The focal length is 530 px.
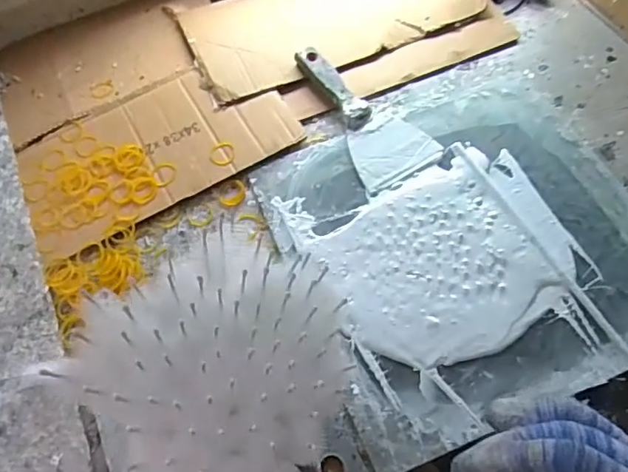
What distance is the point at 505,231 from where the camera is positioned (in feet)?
1.704

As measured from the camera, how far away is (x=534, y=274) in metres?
0.495

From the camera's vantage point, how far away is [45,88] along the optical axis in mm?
654

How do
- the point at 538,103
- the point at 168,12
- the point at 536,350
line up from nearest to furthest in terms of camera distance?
the point at 536,350 < the point at 538,103 < the point at 168,12

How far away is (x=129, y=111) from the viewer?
0.622m

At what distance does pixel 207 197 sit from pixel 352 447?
295mm

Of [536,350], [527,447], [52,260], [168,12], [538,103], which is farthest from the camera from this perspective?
[168,12]

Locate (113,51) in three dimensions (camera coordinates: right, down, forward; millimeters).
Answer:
(-258, -237, 678)

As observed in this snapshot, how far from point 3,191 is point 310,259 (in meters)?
0.350

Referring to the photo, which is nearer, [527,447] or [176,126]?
[527,447]

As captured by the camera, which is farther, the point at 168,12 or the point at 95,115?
the point at 168,12

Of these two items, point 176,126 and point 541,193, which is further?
point 176,126

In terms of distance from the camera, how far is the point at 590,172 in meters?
0.547

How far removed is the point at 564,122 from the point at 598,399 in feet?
2.415

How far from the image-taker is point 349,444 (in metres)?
0.441

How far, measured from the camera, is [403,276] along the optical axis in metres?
0.507

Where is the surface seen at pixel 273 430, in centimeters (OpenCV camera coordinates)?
(-2.0, 9.5, 25.7)

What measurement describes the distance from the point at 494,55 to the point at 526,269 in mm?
289

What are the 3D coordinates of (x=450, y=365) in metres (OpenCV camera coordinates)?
(0.120, 0.114, 0.465)

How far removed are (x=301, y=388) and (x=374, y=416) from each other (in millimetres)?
208

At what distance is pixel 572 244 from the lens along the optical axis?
0.509m

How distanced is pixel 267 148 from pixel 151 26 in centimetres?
26.5

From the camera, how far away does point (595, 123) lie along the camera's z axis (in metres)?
0.579
